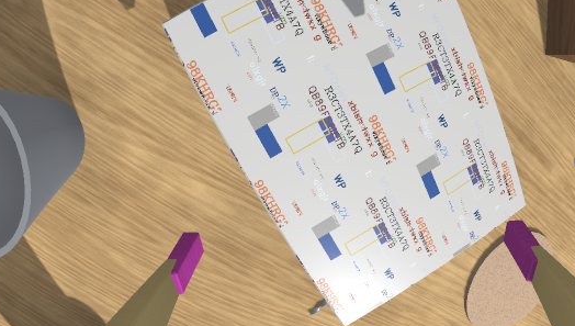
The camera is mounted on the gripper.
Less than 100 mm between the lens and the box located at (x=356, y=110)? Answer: no
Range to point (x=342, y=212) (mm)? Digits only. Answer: 182
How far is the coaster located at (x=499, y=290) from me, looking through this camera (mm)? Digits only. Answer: 273
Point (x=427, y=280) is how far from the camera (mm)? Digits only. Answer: 263
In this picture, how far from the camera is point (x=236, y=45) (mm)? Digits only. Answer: 159
